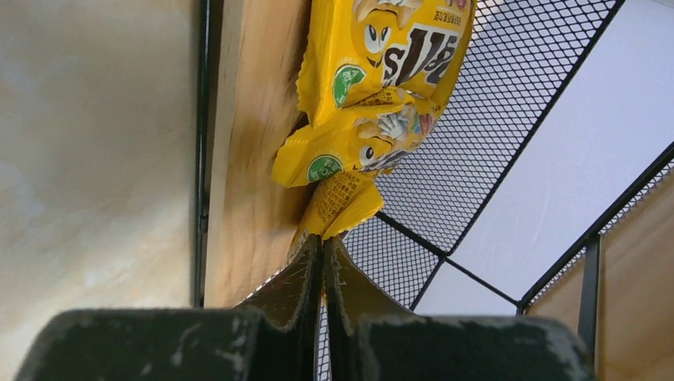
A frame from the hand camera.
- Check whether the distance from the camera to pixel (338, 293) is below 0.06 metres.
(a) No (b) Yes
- (a)
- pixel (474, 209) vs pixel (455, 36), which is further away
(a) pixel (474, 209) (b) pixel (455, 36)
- (a)
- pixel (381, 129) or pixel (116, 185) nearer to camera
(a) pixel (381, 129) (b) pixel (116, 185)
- (b)
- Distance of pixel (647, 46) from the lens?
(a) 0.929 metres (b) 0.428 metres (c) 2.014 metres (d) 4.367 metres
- (b)
